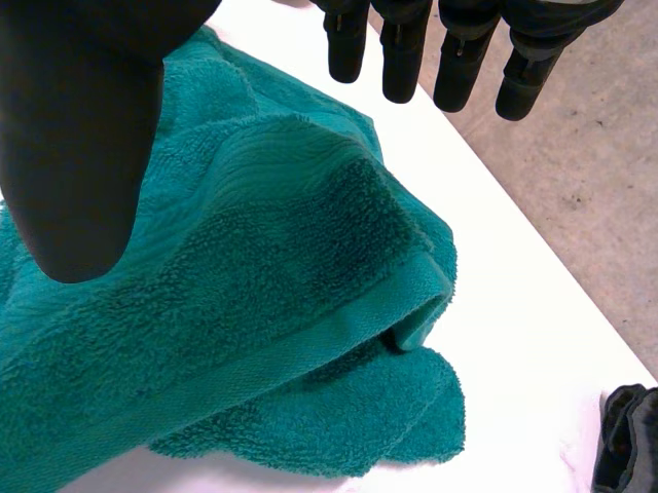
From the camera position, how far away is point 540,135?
65.8 cm

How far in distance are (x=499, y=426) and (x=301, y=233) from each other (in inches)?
9.59

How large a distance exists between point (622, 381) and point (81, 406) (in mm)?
599

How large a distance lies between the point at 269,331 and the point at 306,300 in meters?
0.02

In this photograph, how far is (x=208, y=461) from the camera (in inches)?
6.68

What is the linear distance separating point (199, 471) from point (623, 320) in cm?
67.4

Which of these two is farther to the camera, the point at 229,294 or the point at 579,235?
the point at 579,235

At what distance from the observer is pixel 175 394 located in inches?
5.16

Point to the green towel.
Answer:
(258, 309)

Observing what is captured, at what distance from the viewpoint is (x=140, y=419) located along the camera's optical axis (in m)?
0.13

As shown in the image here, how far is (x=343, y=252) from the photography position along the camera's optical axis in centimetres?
15.6

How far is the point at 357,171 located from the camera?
159 millimetres

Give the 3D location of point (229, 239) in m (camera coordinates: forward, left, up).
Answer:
(0.144, 0.034, 0.001)

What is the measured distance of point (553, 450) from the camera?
1.059 ft

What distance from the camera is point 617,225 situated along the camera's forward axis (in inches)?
23.71

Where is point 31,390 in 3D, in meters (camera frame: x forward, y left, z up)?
(0.117, 0.086, -0.043)

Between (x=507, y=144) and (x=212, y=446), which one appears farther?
(x=507, y=144)

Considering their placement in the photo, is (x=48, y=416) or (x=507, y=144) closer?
(x=48, y=416)
